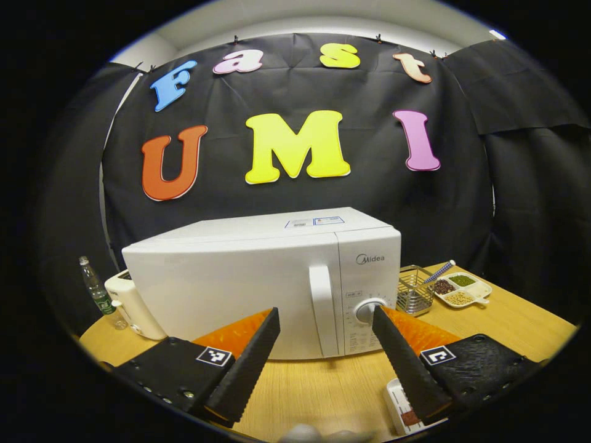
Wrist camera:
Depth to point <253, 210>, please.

62.9 cm or so.

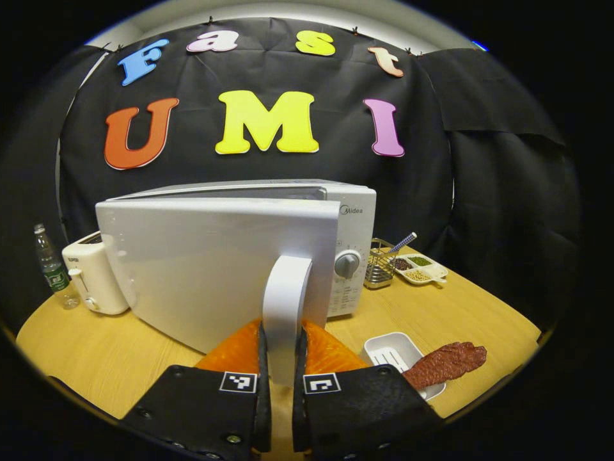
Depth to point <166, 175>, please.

51.7 cm or so.

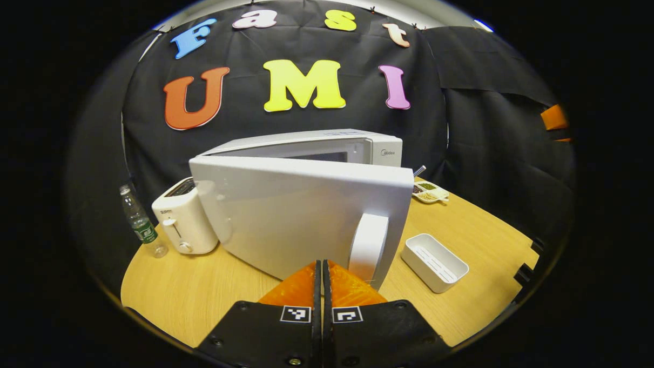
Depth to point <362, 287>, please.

9.2 cm or so.

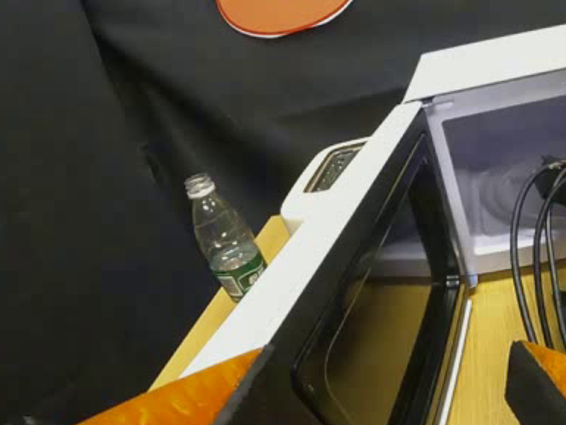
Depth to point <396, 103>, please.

74.3 cm or so.

